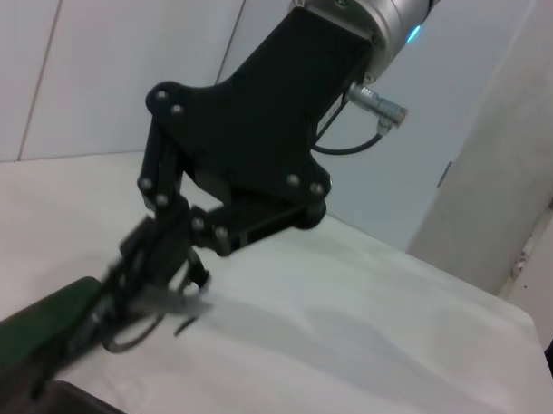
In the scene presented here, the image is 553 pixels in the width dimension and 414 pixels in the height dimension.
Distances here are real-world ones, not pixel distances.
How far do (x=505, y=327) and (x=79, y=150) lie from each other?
56.7 cm

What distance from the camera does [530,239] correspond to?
180.9cm

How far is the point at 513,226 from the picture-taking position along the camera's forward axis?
1.78m

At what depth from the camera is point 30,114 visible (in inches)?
22.10

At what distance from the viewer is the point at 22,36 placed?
0.51 m

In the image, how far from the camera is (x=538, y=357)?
64.4cm

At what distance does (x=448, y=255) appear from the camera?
1777mm

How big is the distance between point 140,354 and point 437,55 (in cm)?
63.4

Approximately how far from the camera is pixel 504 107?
1.62 meters

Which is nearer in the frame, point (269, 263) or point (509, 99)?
point (269, 263)

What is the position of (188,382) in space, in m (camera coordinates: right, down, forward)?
(-0.056, 0.112, 0.350)

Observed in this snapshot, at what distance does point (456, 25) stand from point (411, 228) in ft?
0.99

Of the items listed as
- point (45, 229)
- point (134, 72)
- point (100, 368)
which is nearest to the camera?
point (100, 368)

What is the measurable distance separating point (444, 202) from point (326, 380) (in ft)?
4.53

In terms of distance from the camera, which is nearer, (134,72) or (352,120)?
(134,72)

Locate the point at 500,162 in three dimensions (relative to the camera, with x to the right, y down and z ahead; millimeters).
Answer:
(675, -134, 1687)

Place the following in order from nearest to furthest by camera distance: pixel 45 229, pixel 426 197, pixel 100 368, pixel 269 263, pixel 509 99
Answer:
pixel 100 368
pixel 45 229
pixel 269 263
pixel 426 197
pixel 509 99

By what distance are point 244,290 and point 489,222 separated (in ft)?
4.70

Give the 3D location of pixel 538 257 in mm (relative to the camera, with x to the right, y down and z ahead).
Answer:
(841, 163, 1799)

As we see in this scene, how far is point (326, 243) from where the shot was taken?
74.7cm

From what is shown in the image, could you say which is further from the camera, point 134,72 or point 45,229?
point 134,72

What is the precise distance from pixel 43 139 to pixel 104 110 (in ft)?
0.33

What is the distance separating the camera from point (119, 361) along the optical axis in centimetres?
34.3
